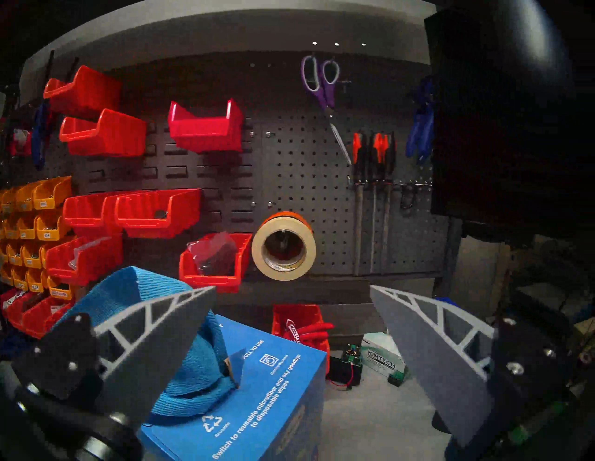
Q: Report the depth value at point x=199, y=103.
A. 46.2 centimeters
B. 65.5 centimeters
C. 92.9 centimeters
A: A. 46.2 centimeters
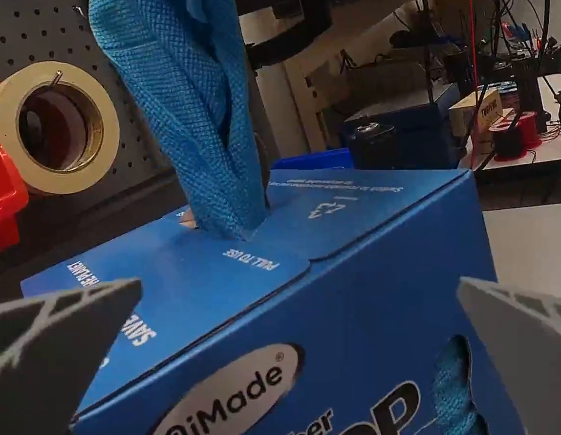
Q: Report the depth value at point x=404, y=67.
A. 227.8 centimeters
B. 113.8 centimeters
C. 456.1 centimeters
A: B. 113.8 centimeters
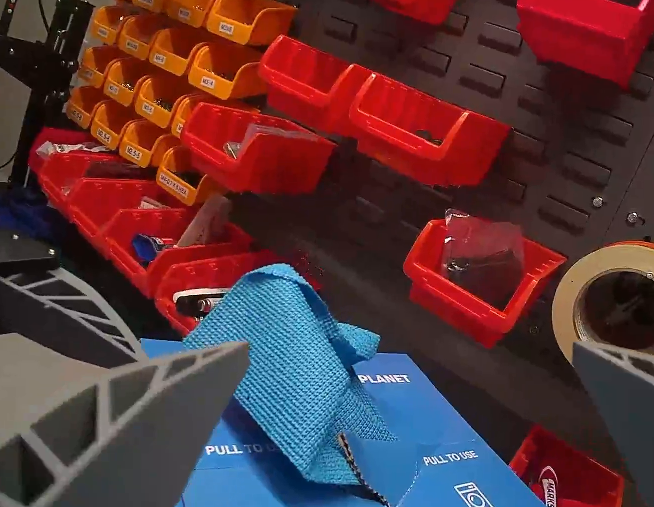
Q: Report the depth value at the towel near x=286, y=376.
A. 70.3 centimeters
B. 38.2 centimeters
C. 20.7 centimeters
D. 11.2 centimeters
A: C. 20.7 centimeters
